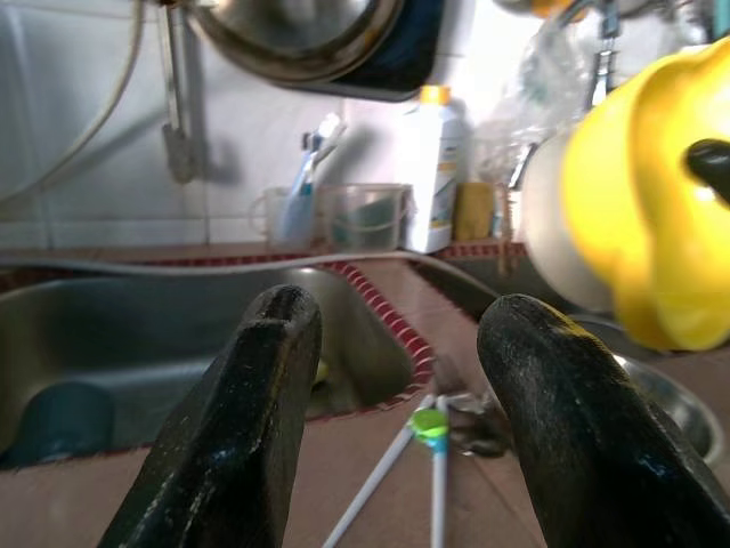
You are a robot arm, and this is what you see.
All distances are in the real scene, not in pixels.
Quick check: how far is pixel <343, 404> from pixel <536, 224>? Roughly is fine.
Roughly 39 centimeters in a straight line.
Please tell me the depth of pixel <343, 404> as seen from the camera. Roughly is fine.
Somewhere near 56 centimeters.
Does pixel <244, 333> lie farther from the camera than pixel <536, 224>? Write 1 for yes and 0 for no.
0
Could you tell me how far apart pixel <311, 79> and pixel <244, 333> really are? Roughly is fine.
Best guess: 56 centimeters.
